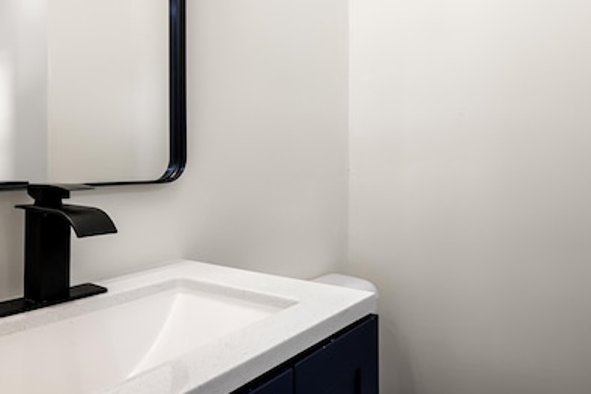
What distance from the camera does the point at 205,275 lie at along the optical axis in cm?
95

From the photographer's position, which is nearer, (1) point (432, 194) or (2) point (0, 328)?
(2) point (0, 328)

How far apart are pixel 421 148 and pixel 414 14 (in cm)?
45

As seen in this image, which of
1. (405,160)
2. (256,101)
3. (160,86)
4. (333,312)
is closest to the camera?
(333,312)

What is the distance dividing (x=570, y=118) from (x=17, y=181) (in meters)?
1.30

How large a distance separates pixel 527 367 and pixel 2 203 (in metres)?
1.36

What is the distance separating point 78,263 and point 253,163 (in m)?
0.51

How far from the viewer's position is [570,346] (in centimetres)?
127

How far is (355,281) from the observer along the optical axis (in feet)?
4.81

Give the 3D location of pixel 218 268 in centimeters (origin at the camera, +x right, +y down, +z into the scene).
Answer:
(-15, 15, 100)

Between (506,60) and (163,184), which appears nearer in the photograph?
(163,184)

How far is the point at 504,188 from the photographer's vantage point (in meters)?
1.34

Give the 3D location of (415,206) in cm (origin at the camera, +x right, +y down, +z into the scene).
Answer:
(41, 3, 152)

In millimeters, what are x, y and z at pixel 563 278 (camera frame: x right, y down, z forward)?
(766, 234, 1264)

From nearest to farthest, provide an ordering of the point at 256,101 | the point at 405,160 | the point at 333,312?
the point at 333,312 → the point at 256,101 → the point at 405,160

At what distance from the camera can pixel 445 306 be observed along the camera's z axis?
4.85 feet

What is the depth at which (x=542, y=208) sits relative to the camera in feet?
4.20

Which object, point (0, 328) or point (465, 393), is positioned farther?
point (465, 393)

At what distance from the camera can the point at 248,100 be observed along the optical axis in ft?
4.09

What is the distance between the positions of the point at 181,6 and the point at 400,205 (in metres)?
0.92

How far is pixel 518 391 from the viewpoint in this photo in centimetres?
136

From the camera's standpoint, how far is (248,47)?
124 cm

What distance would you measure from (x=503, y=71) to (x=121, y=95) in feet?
3.44
